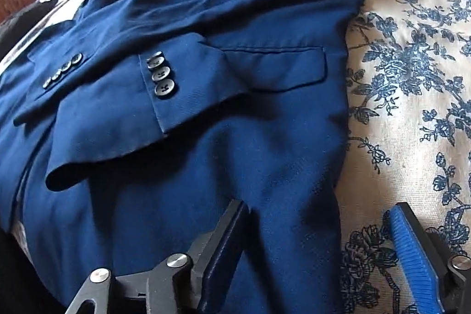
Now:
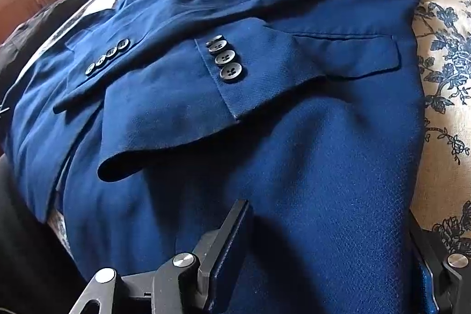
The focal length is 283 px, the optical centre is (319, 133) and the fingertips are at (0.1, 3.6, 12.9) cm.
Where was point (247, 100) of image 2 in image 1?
[175, 115]
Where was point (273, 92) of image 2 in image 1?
[198, 108]
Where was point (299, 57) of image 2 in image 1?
[225, 74]
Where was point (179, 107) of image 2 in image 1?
[116, 121]
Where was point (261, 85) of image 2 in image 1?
[189, 101]
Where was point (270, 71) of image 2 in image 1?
[198, 87]
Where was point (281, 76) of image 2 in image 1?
[207, 92]
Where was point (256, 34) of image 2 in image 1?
[190, 51]
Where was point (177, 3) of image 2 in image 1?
[126, 18]
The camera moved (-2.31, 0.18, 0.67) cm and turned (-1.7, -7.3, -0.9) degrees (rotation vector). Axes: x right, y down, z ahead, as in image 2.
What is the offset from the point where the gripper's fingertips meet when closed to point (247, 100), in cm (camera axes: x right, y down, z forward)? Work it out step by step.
Same point in image 1: (175, 115)
Lens distortion: too large to triangulate
Depth ≈ 14.2 cm
Right of the camera = (x - centre x) * depth / focal length = (247 - 319) * 14.2 / 283 = -3.6 cm
Down from the camera = (y - centre y) * depth / focal length = (100 - 133) * 14.2 / 283 = -1.7 cm
Offset = (right, down, depth) - fingertips = (-3.6, -1.7, 14.2) - (0.1, 3.6, 12.9) = (-3.7, -5.3, 1.3) cm
Would the fingertips close on that exact spot? no
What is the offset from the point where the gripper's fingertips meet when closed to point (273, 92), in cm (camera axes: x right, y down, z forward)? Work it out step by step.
Same point in image 1: (198, 108)
Lens distortion: too large to triangulate
Depth ≈ 14.2 cm
Right of the camera = (x - centre x) * depth / focal length = (273 - 319) * 14.2 / 283 = -2.3 cm
Down from the camera = (y - centre y) * depth / focal length = (92 - 133) * 14.2 / 283 = -2.1 cm
Offset = (right, down, depth) - fingertips = (-2.3, -2.1, 14.2) - (0.1, 3.6, 12.9) = (-2.4, -5.7, 1.3) cm
Would the fingertips close on that exact spot? no
